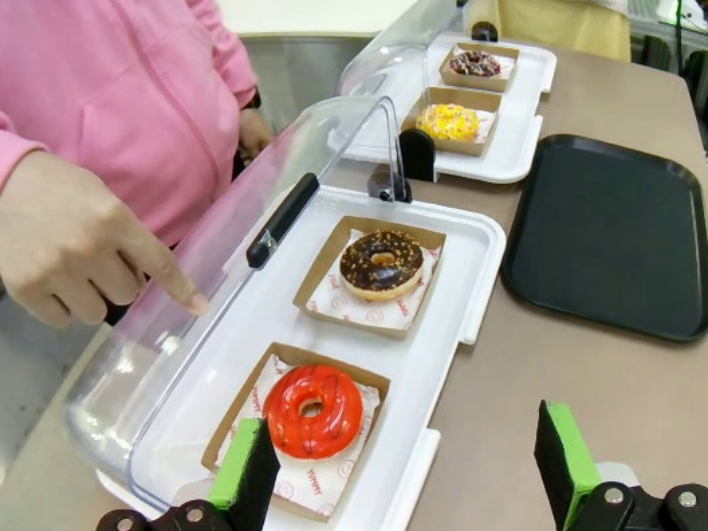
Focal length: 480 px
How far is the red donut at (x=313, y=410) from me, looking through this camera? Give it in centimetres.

about 44.3 centimetres

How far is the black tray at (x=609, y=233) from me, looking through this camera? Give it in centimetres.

about 55.9 centimetres

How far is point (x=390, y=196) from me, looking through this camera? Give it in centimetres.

about 59.4 centimetres

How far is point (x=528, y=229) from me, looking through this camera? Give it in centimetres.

about 58.0 centimetres

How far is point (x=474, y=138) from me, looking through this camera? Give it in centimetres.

about 70.3 centimetres

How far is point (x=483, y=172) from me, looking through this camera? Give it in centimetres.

about 63.8 centimetres

